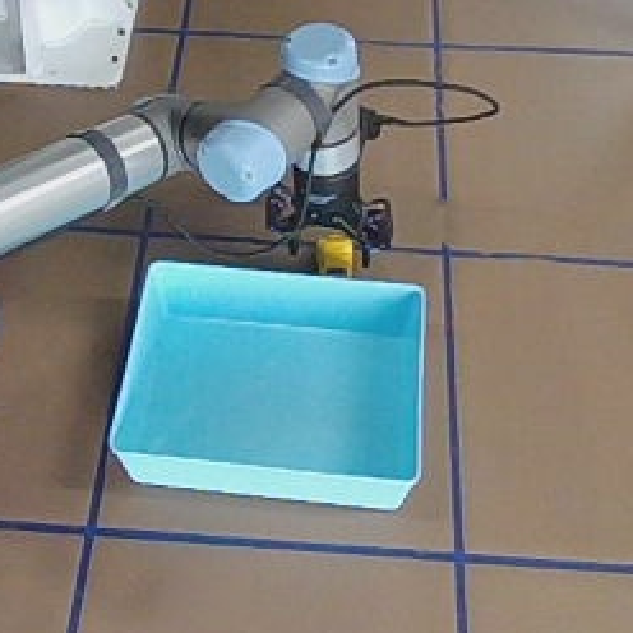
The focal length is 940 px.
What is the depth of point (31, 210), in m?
0.85
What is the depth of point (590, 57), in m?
1.45
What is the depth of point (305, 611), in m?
0.97
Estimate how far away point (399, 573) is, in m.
1.00
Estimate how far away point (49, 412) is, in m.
1.10
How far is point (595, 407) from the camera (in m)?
1.11
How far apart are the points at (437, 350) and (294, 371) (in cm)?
17.9
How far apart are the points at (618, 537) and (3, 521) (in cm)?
66.9
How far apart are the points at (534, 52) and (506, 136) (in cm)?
19.3
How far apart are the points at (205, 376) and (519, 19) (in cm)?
80.2
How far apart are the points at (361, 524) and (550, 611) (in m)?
0.21
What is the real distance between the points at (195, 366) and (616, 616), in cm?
53.3
